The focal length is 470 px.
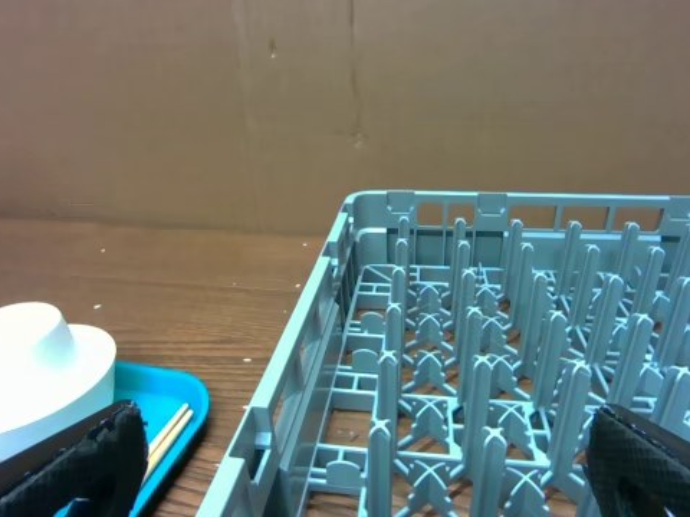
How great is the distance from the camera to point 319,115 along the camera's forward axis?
1.942 feet

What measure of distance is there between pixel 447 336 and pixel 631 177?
315 millimetres

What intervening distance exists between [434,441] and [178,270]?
0.396 meters

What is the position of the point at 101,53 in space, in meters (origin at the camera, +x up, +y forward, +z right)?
(0.271, 0.625, -0.321)

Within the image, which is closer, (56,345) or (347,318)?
(56,345)

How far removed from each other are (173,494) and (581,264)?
39.2cm

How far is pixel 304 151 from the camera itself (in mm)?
617

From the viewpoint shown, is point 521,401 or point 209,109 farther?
point 209,109

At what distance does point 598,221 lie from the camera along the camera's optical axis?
0.484m

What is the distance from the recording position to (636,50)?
19.00 inches

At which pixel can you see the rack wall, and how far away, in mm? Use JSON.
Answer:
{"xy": [328, 345], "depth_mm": 319}

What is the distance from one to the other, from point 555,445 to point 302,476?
15.2cm

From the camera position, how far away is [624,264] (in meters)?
0.423

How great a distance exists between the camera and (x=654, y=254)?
373 millimetres

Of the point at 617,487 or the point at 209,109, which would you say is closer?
the point at 617,487

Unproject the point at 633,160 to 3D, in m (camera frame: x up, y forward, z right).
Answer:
(0.116, 0.529, 0.339)

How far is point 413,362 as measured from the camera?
381 mm

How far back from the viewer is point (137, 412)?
3.78 inches
